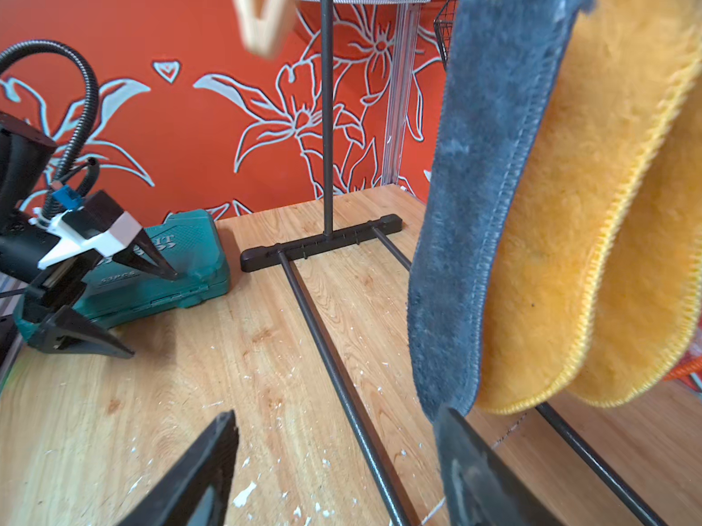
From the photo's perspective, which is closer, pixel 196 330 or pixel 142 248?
pixel 142 248

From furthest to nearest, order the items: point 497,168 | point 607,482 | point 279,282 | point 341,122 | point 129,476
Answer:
point 341,122 → point 279,282 → point 607,482 → point 129,476 → point 497,168

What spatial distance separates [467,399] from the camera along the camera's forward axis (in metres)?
0.16

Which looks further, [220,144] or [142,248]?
[220,144]

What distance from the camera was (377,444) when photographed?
302 millimetres

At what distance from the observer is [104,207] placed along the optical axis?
0.844 feet

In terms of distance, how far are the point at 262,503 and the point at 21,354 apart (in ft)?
1.17

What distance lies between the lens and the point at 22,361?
34.5 centimetres

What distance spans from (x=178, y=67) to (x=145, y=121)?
0.11 metres

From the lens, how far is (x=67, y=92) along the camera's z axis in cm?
45.5

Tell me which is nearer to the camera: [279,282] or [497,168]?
[497,168]

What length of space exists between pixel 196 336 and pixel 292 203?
0.43 m

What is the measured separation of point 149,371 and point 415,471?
31.1 cm

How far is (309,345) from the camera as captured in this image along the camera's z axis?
15.31 inches

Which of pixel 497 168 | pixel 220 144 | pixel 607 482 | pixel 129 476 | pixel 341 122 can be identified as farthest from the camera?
pixel 341 122

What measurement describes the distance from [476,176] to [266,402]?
0.30m

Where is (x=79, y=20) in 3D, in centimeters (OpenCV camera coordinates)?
(-40.9, -34.0, 42.0)

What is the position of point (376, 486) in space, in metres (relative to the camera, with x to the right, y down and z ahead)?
(0.021, 0.186, 0.275)

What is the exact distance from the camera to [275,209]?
0.66m

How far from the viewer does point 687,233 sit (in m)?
0.13

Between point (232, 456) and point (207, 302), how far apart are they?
38.7cm

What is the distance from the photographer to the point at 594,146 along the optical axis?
11.2 centimetres

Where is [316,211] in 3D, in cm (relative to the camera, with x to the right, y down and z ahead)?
(-8.0, -10.8, 66.1)
